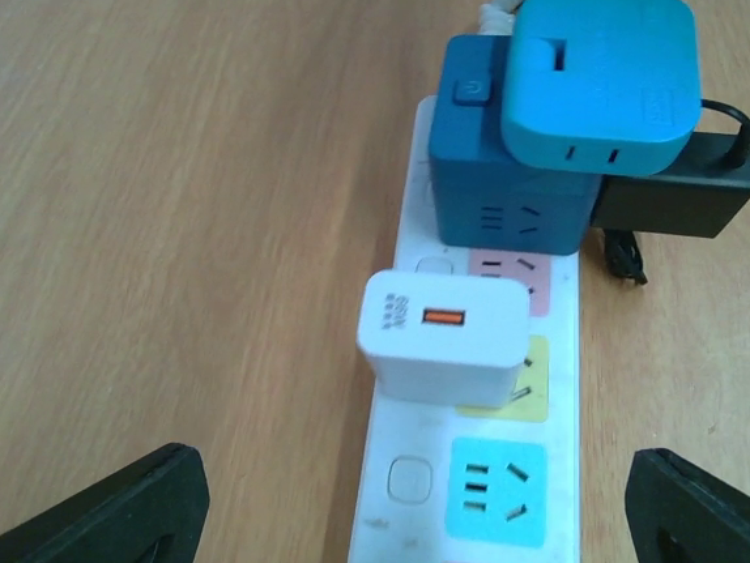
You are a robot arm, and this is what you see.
Lining the jaws up with the dark blue cube adapter requires a translation of 0.9 in right and 1.2 in up.
The fingertips would come level with the white USB charger plug after a forward move of 2.3 in.
The fingertips would come level with the dark blue cube adapter after a forward move of 4.1 in.
